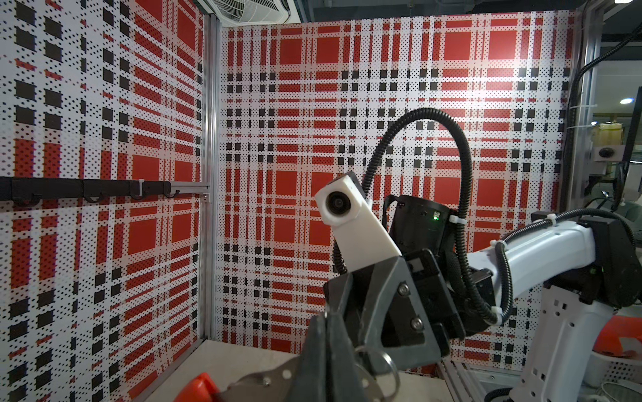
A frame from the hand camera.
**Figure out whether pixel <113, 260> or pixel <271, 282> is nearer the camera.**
pixel <113, 260>

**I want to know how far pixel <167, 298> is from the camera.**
0.624 m

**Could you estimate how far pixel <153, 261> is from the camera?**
0.575 m

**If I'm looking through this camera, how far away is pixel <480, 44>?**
0.613 m

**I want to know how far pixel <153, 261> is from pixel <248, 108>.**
0.481 m

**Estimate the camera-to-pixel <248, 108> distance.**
0.713 m

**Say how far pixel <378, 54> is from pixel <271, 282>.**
0.724 m

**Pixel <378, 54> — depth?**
0.648 m

